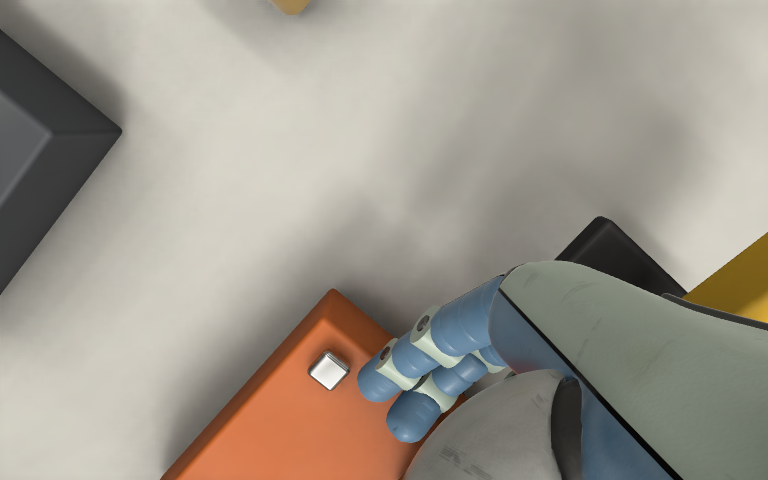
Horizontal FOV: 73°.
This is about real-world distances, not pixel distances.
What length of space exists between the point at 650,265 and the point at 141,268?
190mm

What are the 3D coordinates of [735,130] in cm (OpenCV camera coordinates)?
(13.6, -4.2, 20.0)

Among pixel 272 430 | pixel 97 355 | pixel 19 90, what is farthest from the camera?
pixel 97 355

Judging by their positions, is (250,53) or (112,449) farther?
(112,449)

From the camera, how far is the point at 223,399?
0.737 feet

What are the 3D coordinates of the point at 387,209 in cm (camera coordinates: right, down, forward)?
(0.1, -1.2, 20.6)

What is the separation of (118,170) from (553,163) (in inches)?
6.72

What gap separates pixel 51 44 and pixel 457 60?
15.2 cm

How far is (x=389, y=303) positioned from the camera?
0.21 m

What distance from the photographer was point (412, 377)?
15.7cm

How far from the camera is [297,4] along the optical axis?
0.574ft

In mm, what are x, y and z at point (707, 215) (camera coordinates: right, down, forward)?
(130, -10, 207)

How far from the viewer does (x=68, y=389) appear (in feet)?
0.73

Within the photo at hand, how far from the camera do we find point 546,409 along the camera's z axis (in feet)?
0.24

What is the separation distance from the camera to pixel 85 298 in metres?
0.21

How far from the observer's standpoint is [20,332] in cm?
21.8

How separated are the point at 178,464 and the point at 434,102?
7.07 inches

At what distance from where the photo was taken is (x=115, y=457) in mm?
231

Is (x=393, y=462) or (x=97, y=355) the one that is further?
(x=97, y=355)

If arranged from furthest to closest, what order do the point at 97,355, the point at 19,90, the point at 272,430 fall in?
the point at 97,355
the point at 272,430
the point at 19,90

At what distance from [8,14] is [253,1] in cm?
9.1

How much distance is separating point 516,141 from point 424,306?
0.08 metres

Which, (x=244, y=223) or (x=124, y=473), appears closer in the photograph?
(x=244, y=223)
